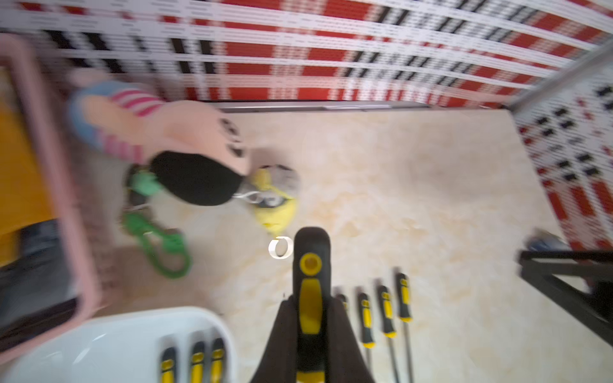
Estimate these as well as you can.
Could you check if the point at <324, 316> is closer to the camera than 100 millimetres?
Yes.
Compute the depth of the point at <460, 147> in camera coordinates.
456 millimetres.
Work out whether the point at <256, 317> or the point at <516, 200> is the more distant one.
The point at <516, 200>.
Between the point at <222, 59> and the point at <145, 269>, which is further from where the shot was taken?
The point at <222, 59>.
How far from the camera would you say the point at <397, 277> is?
328 millimetres.
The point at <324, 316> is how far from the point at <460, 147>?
503 millimetres.
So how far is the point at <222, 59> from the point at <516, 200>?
620 millimetres.
